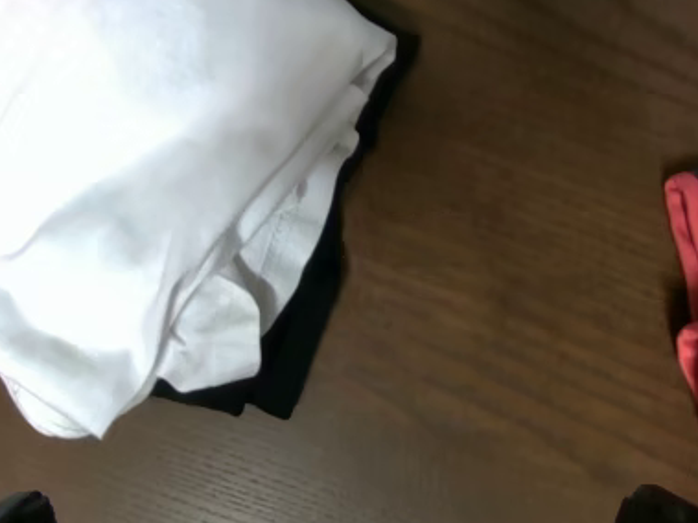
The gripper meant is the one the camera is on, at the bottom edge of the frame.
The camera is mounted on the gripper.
Q: What left/right and up/down correction puts the white garment located at (65, 185) dead ahead of the jaws? Roughly is fine. Write numbers in words.
A: one hundred one millimetres to the left and sixteen millimetres up
Q: Tell me the distance between the camera and the white garment located at (65, 185). Roughly is fine. Write numbers in words.
A: two hundred twenty millimetres
